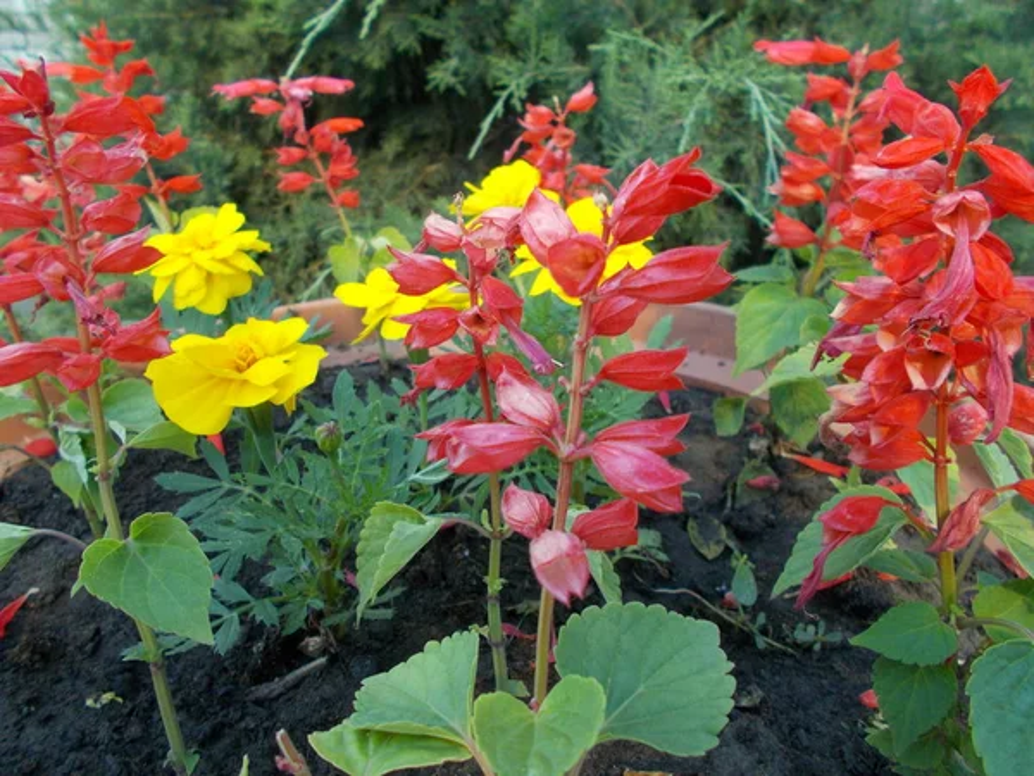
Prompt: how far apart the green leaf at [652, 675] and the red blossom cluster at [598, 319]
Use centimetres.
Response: approx 11.8 centimetres

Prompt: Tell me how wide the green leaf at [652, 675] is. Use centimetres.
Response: Best guess: 6.0 centimetres.

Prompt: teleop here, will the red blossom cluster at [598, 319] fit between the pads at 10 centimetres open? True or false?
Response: True

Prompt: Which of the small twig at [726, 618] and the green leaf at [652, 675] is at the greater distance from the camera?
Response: The small twig is further away.

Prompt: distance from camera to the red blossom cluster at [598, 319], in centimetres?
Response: 41.5 centimetres from the camera.

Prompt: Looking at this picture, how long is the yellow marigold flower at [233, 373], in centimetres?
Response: Roughly 6.8 centimetres.

